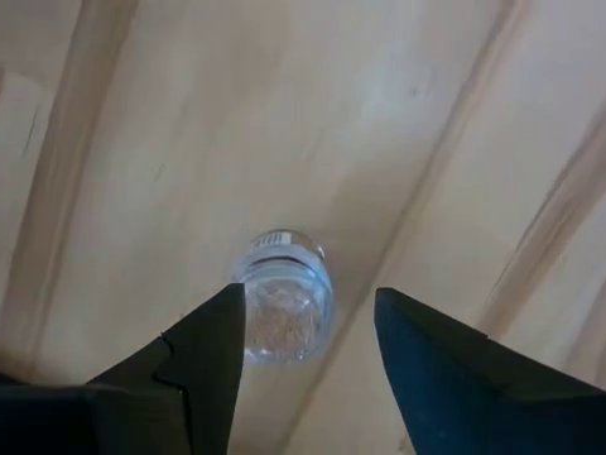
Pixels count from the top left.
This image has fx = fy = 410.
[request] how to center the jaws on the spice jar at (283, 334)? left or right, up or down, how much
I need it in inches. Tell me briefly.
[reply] 0.3 in left and 0.9 in down to line up with the spice jar at (283, 334).
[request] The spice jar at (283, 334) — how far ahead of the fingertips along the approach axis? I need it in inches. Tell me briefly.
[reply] 0.8 in or so.
